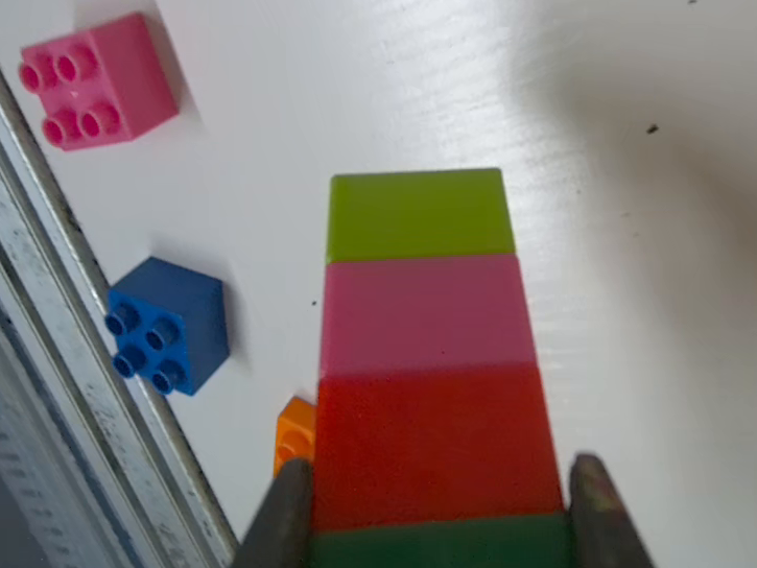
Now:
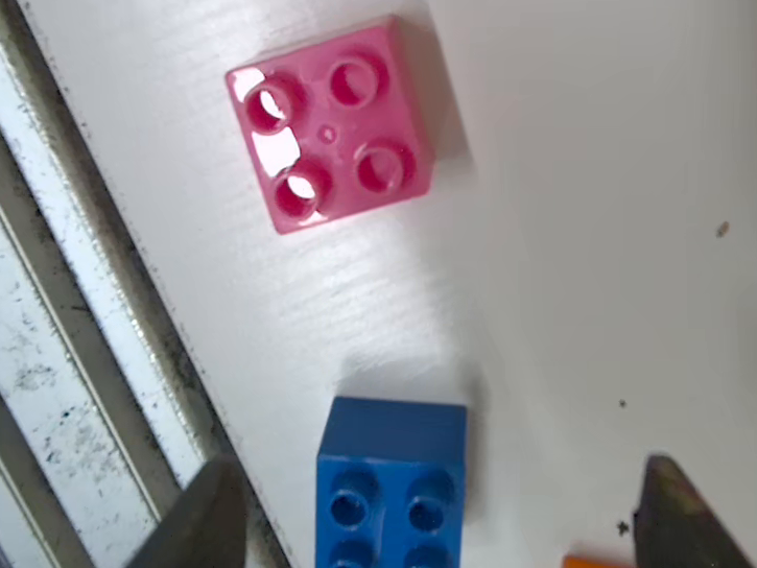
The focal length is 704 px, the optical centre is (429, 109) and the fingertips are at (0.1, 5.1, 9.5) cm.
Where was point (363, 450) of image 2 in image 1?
[131, 292]
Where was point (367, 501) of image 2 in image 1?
[125, 323]
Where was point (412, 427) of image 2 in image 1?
[182, 283]
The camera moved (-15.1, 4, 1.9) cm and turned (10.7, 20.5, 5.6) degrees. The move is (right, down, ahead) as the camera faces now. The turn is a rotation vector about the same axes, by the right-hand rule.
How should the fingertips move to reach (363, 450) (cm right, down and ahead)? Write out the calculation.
In image 1: (131, 292)
Lens distortion: small
Without the rotation = (131, 292) rotated by (-10.7, -20.5, -5.6) degrees = (-250, 574)
Parallax in x = -250 − 363 = -613 px
Pixels from centre = -250 − 429 = -679 px
Depth = (focal length × move right − pixels from centre × move ahead) / parallax = (704 × (-15.1) − (-679) × 1.9) / (-613) = (-10630.4 − (-1290.1)) / (-613) = -9340.3 / (-613) = 15.2 cm
Right of the camera ≈ -1.4 cm
Down from the camera ≈ 6.9 cm
Offset = (right, down, depth) − fingertips = (-1.4, 6.9, 15.2) − (0.1, 5.1, 9.5) = (-1.5, 1.8, 5.7) cm
Is that point where the fingertips would close? no
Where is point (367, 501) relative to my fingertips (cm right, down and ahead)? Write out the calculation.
In image 1: (125, 323)
Lens distortion: small
Without the rotation = (125, 323) rotated by (-10.7, -20.5, -5.6) degrees = (-262, 623)
Parallax in x = -262 − 367 = -629 px
Pixels from centre = -262 − 429 = -691 px
Depth = (focal length × move right − pixels from centre × move ahead) / parallax = (704 × (-15.1) − (-691) × 1.9) / (-629) = (-10630.4 − (-1312.9)) / (-629) = -9317.5 / (-629) = 14.8 cm
Right of the camera ≈ -1.3 cm
Down from the camera ≈ 7.7 cm
Offset = (right, down, depth) − fingertips = (-1.3, 7.7, 14.8) − (0.1, 5.1, 9.5) = (-1.4, 2.6, 5.3) cm
Is that point where the fingertips would close? no
